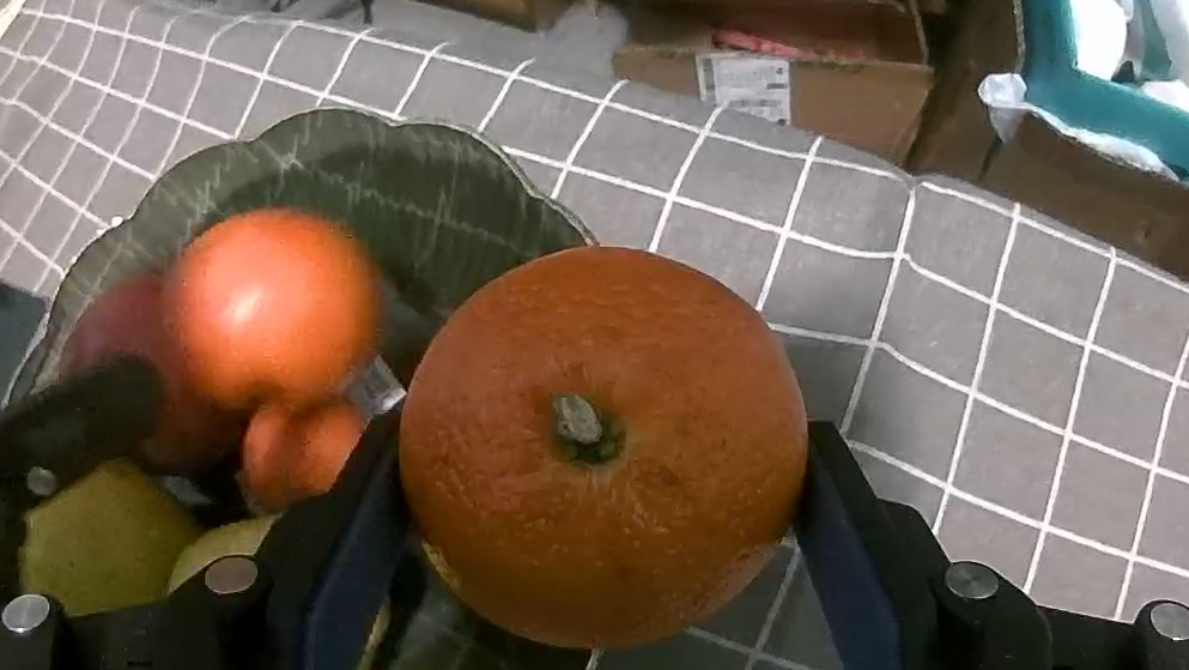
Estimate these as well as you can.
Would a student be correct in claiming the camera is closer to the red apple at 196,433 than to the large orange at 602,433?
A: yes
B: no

B

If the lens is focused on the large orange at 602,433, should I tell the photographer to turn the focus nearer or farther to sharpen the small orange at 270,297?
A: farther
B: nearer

A

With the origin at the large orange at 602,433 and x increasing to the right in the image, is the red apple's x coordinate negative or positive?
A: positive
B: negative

B

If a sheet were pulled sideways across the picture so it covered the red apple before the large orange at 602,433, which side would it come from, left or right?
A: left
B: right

A

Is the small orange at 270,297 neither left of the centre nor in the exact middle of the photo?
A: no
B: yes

A

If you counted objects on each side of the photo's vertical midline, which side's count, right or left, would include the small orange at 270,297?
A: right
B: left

B

